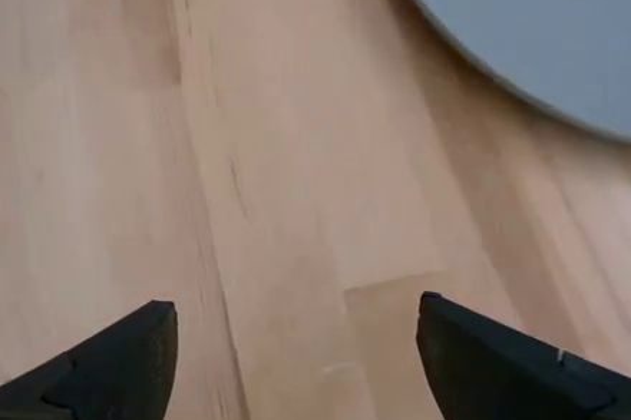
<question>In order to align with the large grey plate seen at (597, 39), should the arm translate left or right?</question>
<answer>right</answer>
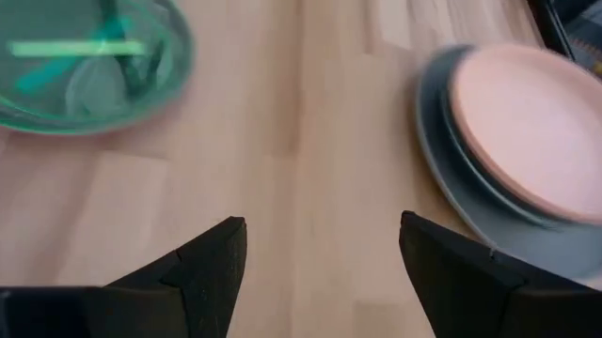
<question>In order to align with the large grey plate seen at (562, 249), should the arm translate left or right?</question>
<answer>right</answer>
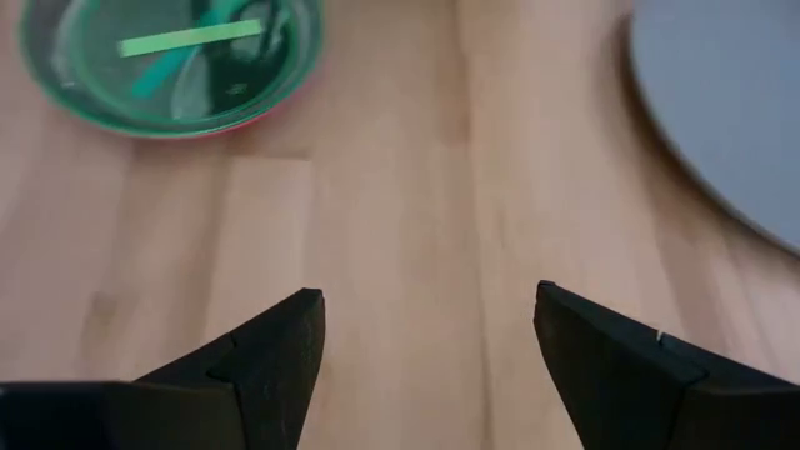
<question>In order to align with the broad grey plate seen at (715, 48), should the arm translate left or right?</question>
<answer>right</answer>
